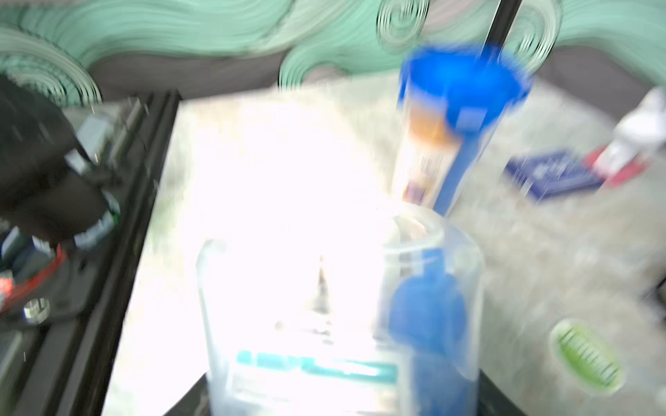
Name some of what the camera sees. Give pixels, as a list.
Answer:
- tumbler (342, 306)

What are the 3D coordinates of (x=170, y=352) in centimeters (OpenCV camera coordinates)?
(-13.8, 11.2, 19.1)

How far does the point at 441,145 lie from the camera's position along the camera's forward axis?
0.183 m

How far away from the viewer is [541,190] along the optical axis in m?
0.284

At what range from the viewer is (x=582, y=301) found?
21.8 cm

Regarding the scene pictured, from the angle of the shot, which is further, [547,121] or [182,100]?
[182,100]

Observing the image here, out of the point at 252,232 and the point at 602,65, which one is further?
the point at 602,65

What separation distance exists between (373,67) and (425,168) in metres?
0.449

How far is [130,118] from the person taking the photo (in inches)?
15.81

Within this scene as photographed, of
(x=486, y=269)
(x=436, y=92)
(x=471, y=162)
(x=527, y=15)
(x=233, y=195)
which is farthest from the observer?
(x=527, y=15)

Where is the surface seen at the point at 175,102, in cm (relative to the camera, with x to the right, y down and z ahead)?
(-31.0, -18.3, 44.2)

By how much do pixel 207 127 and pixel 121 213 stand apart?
0.187 meters

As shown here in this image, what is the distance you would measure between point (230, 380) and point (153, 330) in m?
0.190

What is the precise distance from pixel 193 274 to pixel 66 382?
10.3 cm

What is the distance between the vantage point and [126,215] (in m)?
0.268

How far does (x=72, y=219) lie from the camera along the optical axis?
22.8cm

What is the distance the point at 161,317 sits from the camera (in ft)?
0.682

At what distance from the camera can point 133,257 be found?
0.799 feet
